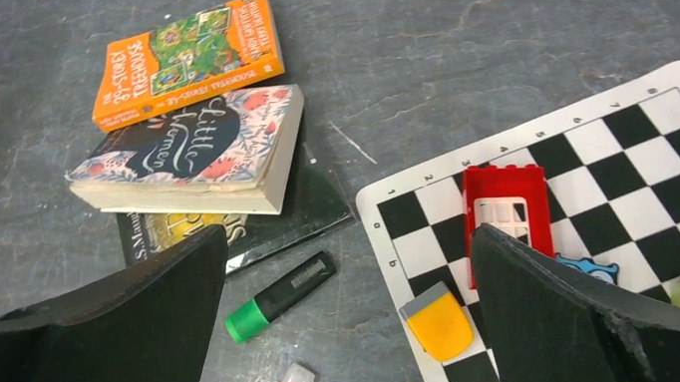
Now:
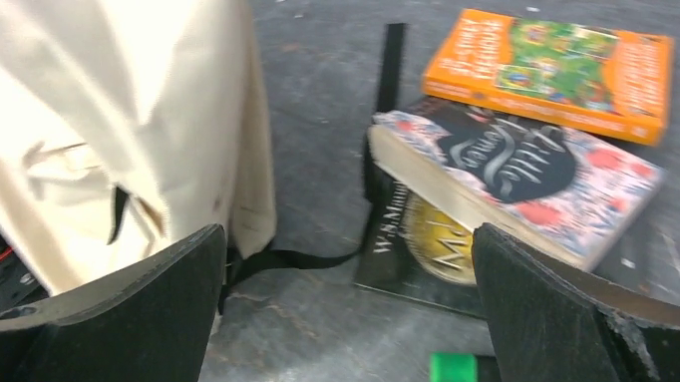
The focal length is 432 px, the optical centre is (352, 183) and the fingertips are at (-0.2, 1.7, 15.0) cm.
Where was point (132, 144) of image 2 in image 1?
out of view
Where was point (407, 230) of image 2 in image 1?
[156, 245]
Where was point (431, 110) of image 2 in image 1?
[116, 142]
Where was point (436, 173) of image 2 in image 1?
[137, 188]
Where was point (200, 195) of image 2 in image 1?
out of view
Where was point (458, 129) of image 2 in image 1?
[143, 144]
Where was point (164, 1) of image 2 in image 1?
out of view
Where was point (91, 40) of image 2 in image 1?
out of view
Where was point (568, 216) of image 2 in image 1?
[240, 157]
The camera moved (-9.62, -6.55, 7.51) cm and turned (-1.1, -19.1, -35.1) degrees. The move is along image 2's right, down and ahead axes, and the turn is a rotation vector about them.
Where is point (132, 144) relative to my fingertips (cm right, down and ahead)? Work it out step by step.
In image 1: out of view, so can't triangulate
Depth by eye: about 20.9 cm
Right of the camera = (x - centre x) * depth / focal length = (132 - 352) * 20.9 / 432 = -10.6 cm
Down from the camera = (y - centre y) * depth / focal length = (144 - 183) * 20.9 / 432 = -1.9 cm
From the fingertips = (right, down, depth) - fingertips = (-10.6, -1.9, 20.9) - (-0.2, 1.7, 15.0) = (-10.4, -3.6, 5.9) cm
If I closed now, would that point be between the fingertips? no
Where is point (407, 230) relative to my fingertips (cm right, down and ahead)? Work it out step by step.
In image 1: (156, 245)
Lens distortion: small
Corrected for the turn = (156, 245) rotated by (1.1, 19.1, 35.1) degrees = (307, 160)
Shift in x = 307 - 407 = -100 px
Pixels from centre = 307 - 352 = -45 px
Depth = (focal length * move right - pixels from centre * move ahead) / shift = (432 * (-9.62) - (-45) * 7.51) / (-100) = (-4155.84 - (-337.95)) / (-100) = -3817.89 / (-100) = 38.2 cm
Right of the camera = (x - centre x) * depth / focal length = (407 - 352) * 38.2 / 432 = 4.9 cm
Down from the camera = (y - centre y) * depth / focal length = (230 - 183) * 38.2 / 432 = 4.2 cm
From the fingertips = (right, down, depth) - fingertips = (4.9, 4.2, 38.2) - (-0.2, 1.7, 15.0) = (5.1, 2.5, 23.2) cm
If I closed now, would that point be between the fingertips? no
